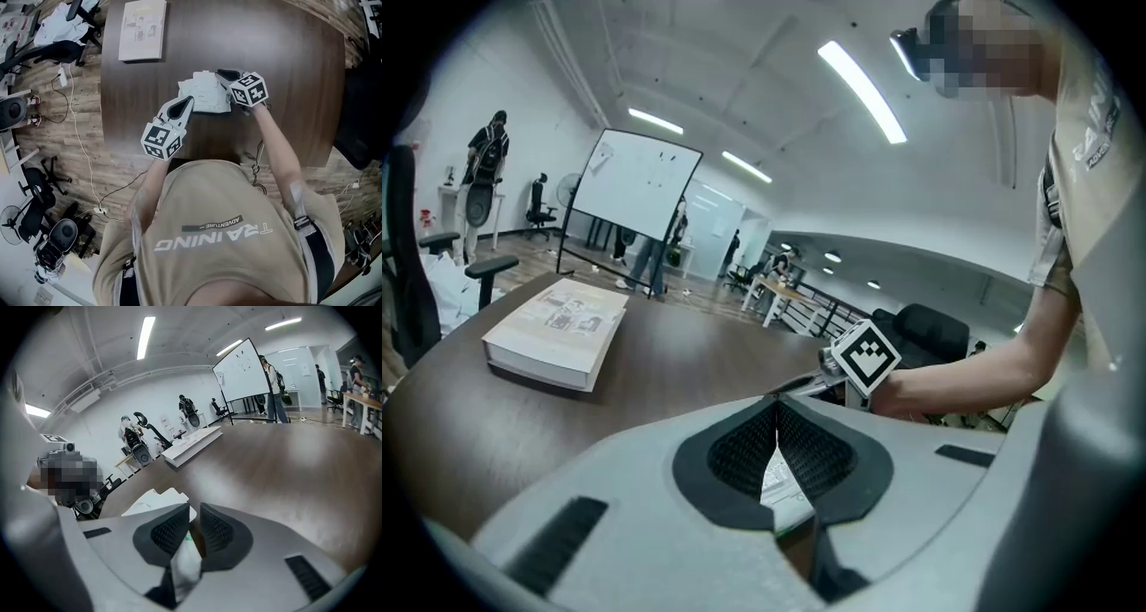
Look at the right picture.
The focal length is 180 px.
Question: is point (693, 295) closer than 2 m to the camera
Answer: No.

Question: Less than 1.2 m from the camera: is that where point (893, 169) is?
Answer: No.

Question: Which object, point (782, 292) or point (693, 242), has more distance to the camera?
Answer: Point (693, 242).

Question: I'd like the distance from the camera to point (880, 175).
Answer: 2.58 m.

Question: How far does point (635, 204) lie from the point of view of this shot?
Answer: 1.31 m.

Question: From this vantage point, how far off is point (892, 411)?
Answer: 0.20 m.

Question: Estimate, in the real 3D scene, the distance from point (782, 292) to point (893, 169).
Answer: 2.95 m.

